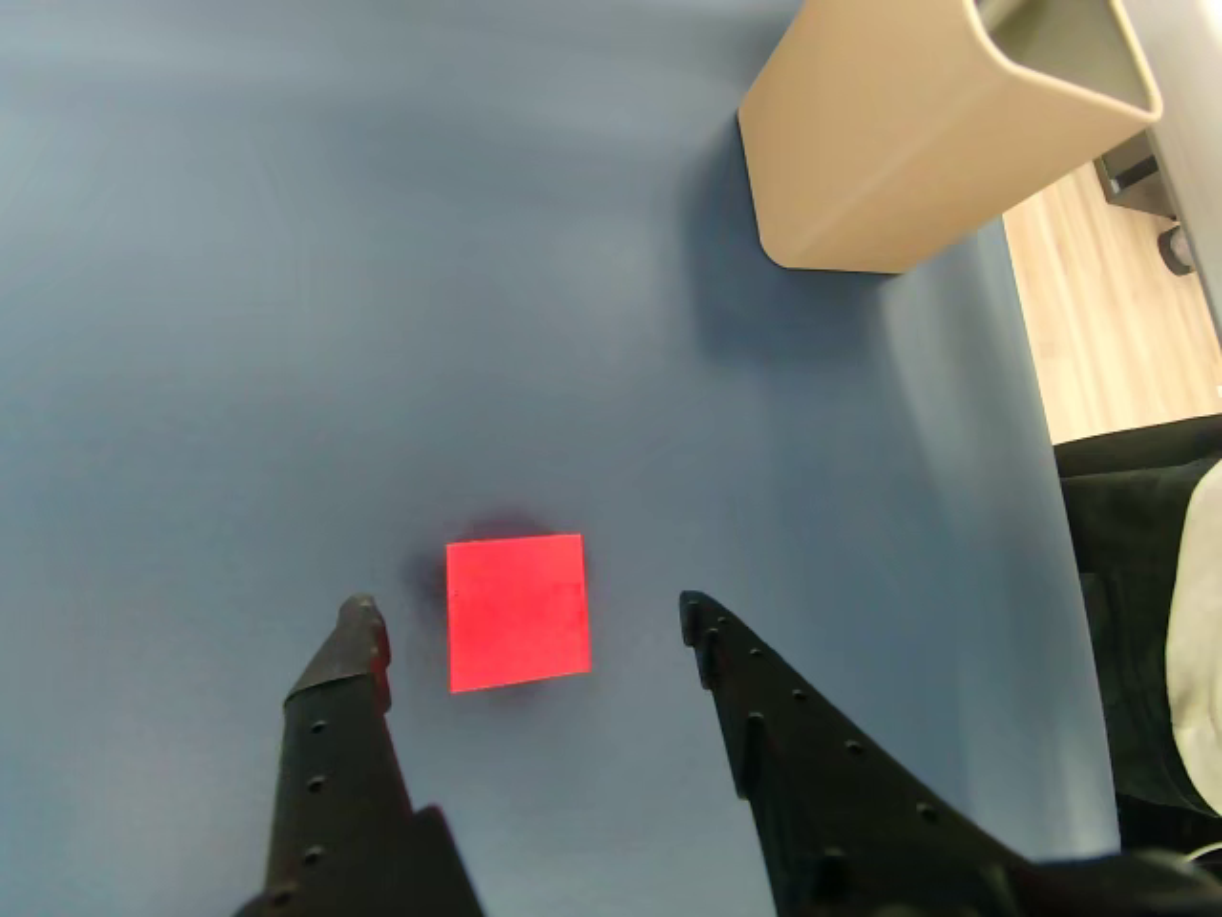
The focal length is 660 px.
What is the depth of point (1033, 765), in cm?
25.2
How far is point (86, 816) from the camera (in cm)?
15.8
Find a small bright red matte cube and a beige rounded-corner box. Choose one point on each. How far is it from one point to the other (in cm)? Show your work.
Small bright red matte cube: at (527, 635), depth ≈ 17.2 cm
Beige rounded-corner box: at (902, 123), depth ≈ 19.2 cm
Offset in the image plane ≈ 17.8 cm
Depth offset = 19.2 - 17.2 = 2.0 cm
Straight-line distance = sqrt(offset in the image plane^2 + depth offset^2) = sqrt(17.8^2 + 2.0^2) = 17.9 cm
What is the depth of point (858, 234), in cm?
24.0
